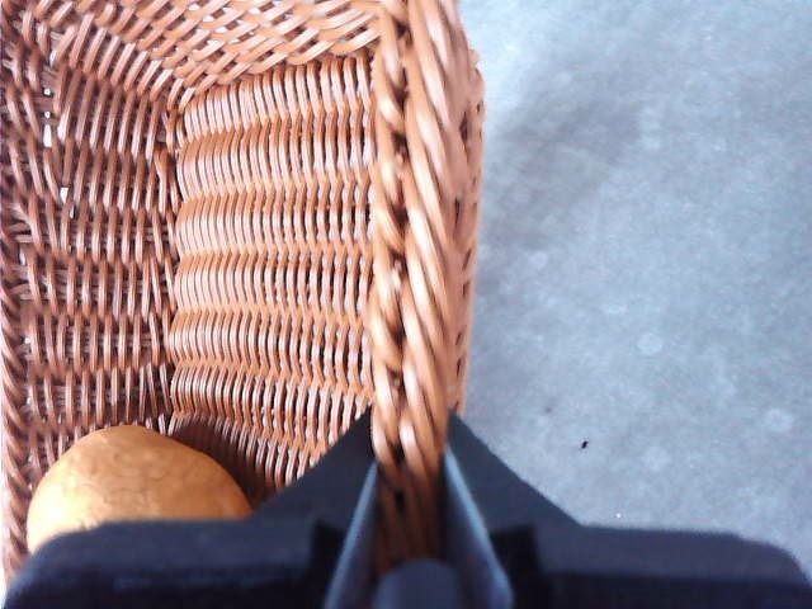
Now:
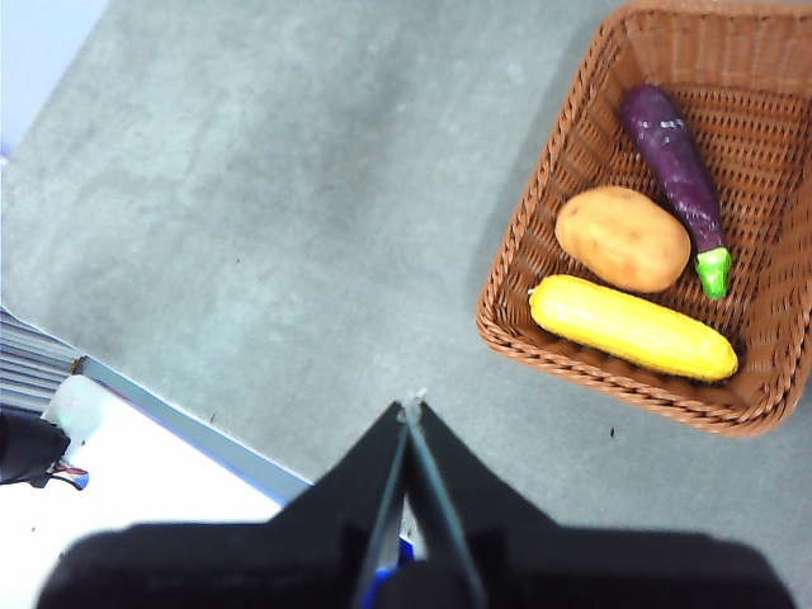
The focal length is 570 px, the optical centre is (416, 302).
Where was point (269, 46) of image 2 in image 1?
out of view
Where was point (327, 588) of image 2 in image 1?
on the gripper
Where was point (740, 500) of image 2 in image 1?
out of view
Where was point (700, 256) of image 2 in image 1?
out of view
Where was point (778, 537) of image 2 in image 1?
out of view
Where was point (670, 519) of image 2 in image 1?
out of view
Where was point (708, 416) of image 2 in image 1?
out of view
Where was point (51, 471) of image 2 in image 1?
out of view
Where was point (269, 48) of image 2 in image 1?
out of view
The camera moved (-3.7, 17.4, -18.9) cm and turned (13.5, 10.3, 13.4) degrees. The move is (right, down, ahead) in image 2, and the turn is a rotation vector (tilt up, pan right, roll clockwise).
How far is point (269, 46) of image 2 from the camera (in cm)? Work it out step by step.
Same point in image 1: out of view, so can't triangulate
Depth ≈ 66.9 cm
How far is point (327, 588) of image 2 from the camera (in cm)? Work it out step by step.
Same point in image 1: it moves with the camera, so can't triangulate
Depth ≈ 5.3 cm
